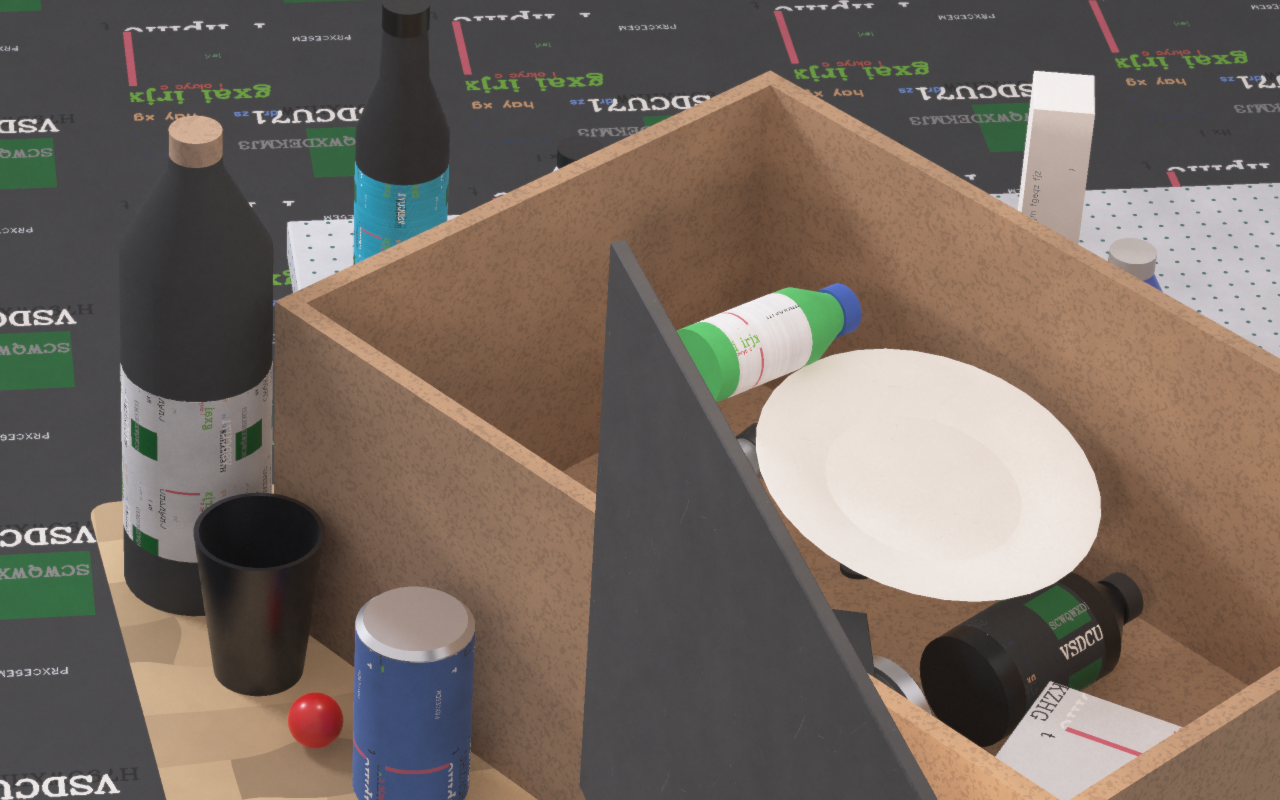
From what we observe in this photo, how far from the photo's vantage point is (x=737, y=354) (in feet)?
8.594

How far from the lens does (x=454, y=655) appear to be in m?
2.508

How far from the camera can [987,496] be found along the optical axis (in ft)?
8.712

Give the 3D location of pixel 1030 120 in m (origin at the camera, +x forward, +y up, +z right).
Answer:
(2.854, 0.174, 0.243)

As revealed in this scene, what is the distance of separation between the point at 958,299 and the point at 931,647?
0.791 feet

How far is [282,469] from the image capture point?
265.8cm

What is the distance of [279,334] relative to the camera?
260.6cm

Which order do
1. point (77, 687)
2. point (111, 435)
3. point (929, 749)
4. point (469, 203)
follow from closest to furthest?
point (929, 749)
point (77, 687)
point (111, 435)
point (469, 203)

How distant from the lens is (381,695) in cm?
251.9

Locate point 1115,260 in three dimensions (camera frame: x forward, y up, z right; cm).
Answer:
(287.3, 8.7, 29.8)

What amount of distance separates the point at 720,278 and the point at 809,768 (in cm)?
85.5

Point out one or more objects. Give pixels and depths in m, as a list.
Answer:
- can (413, 696): 2.513 m

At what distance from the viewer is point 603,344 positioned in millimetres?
2817

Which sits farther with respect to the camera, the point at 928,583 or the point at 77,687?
the point at 77,687

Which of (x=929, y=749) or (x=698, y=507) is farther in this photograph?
(x=929, y=749)

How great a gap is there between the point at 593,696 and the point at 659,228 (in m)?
0.484

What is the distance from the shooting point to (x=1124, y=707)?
8.474ft

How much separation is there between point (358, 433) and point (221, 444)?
0.103m
